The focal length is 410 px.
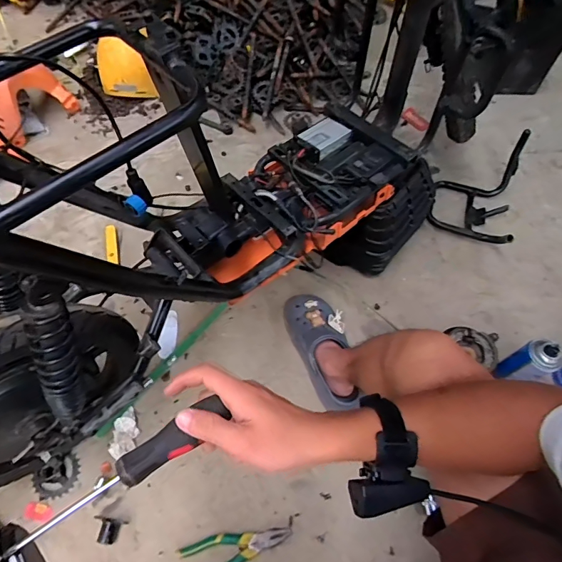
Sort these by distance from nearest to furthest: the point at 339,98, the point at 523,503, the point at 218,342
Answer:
the point at 523,503 → the point at 218,342 → the point at 339,98

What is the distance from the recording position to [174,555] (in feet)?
2.427

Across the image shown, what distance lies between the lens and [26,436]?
648 mm

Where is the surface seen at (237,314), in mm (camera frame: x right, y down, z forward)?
(-102, 79, 964)

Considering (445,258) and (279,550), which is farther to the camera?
(445,258)

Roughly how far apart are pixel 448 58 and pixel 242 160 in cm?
59.2

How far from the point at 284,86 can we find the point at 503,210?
29.19 inches

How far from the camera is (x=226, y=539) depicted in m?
0.742

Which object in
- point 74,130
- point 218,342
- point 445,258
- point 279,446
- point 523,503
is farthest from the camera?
point 74,130

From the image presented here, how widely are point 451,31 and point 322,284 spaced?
22.52 inches

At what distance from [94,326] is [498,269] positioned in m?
0.950

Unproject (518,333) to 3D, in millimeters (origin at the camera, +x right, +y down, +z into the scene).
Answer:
(569, 126, 995)

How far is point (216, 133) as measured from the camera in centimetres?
128.5

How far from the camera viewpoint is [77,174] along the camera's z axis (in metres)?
0.355

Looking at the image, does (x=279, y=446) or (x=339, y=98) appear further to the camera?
(x=339, y=98)

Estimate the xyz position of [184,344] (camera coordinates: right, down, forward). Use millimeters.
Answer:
(-216, 143, 926)

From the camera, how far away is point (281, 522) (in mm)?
768

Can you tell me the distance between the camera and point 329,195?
775mm

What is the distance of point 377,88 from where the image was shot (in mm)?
852

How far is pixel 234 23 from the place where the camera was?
4.378 feet

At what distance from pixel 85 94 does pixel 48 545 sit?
123.7 cm

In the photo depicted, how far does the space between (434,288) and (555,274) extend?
31.8 centimetres

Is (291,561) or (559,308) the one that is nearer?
(291,561)
